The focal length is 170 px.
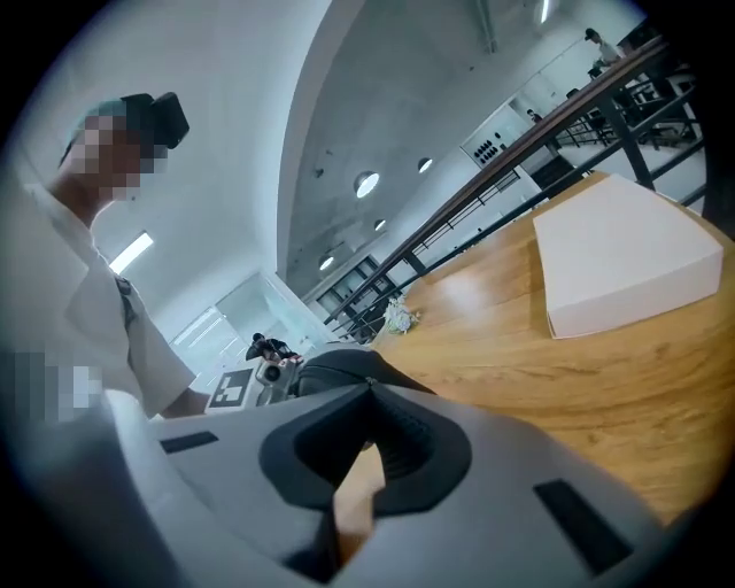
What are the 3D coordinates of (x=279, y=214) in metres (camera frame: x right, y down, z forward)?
(-0.925, -0.861, 1.549)

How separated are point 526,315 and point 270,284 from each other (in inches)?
112.62

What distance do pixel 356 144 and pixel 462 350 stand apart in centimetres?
383.4

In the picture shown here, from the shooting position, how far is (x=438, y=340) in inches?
15.69

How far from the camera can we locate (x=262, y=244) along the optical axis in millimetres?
2279

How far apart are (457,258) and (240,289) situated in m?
2.903

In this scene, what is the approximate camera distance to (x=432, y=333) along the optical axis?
0.441 metres

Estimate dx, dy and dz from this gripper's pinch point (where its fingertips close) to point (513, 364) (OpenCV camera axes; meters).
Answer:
(0.213, 0.042, 0.093)

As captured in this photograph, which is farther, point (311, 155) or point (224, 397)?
point (311, 155)

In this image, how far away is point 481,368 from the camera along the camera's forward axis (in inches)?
9.57

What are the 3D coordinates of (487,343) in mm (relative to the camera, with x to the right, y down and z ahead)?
(208, 81, 270)

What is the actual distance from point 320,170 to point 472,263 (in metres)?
3.303

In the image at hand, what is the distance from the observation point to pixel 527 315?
0.236m

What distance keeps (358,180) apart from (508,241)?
2.585 metres

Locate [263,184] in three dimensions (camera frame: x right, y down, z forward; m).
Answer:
(-1.034, -1.107, 1.345)

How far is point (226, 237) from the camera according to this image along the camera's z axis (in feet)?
7.503

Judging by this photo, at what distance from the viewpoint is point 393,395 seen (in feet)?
0.290

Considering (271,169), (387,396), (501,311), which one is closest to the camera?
(387,396)

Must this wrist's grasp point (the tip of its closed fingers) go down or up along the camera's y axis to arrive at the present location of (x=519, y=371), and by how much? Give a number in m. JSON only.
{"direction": "down", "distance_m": 0.047}

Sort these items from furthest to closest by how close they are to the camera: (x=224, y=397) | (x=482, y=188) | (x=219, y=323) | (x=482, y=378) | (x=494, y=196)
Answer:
(x=494, y=196), (x=219, y=323), (x=482, y=188), (x=482, y=378), (x=224, y=397)

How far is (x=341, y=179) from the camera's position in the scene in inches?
128.54

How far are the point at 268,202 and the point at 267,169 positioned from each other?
1.239 ft

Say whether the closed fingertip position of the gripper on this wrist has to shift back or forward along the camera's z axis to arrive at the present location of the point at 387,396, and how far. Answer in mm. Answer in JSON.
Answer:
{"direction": "back", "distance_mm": 19}

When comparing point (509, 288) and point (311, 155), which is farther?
point (311, 155)

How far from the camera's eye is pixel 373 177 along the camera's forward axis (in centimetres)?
241.5

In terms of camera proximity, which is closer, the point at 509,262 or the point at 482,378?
the point at 482,378

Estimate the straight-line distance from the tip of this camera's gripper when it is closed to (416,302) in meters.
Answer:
0.642
